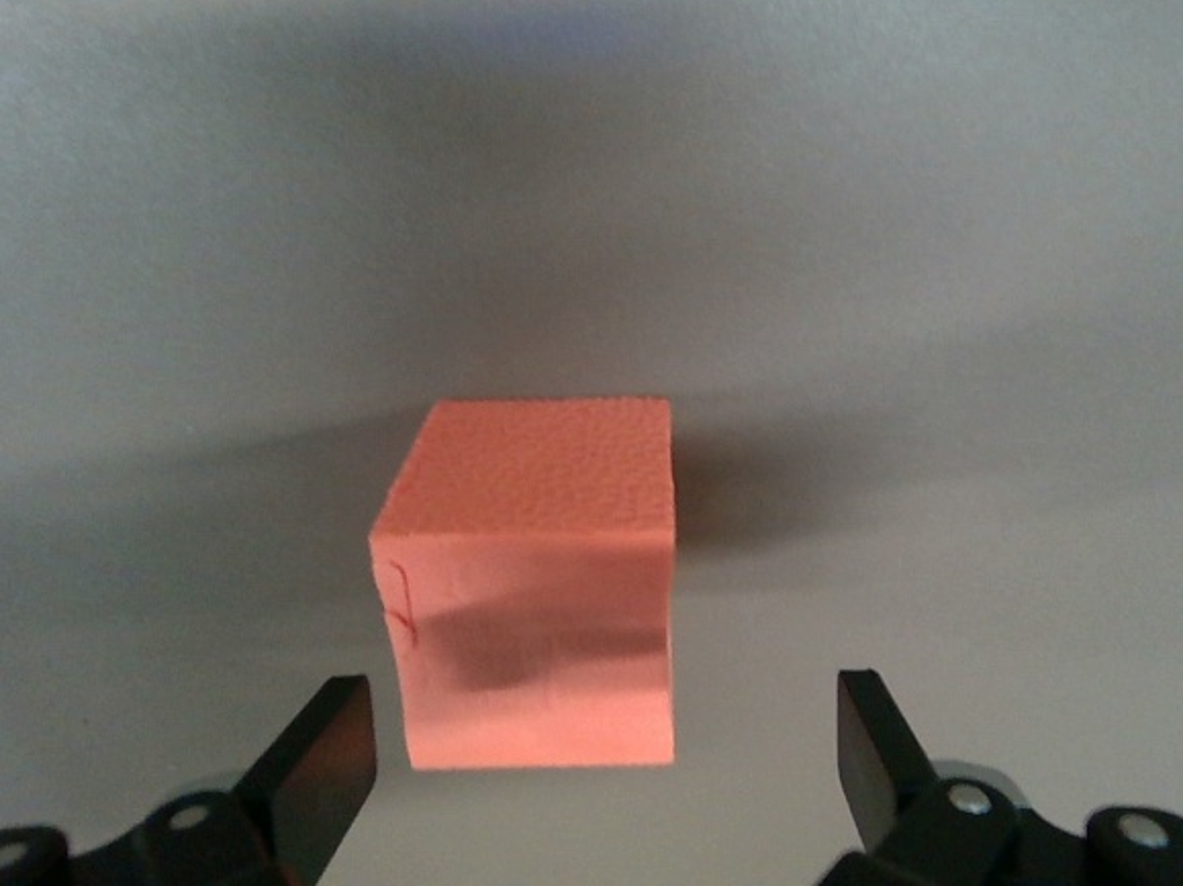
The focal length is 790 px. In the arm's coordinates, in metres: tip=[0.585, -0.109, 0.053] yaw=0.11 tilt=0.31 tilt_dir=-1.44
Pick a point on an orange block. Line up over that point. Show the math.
Orange block: at (536, 582)
Spot straight below the gripper: (608, 662)
Gap right in the image ≈ -0.014 m
Gap up in the image ≈ 0.021 m
Image right, in the arm's axes = (cos(yaw), sin(yaw)) = (cos(0.11), sin(0.11)) = (0.994, 0.110)
Image up, in the arm's axes = (-sin(yaw), cos(yaw)) = (-0.110, 0.994)
Move = gap right × image right + gap up × image up = -0.014 × (0.994, 0.110) + 0.021 × (-0.110, 0.994) = (-0.016, 0.019) m
Goal = tip + move = (0.585, -0.109) + (-0.016, 0.019) = (0.569, -0.090) m
Distance to move = √((-0.016)² + 0.019²) = 0.025 m
Lined up to begin with (within 0.02 m)? 0.025 ≥ 0.02, so no
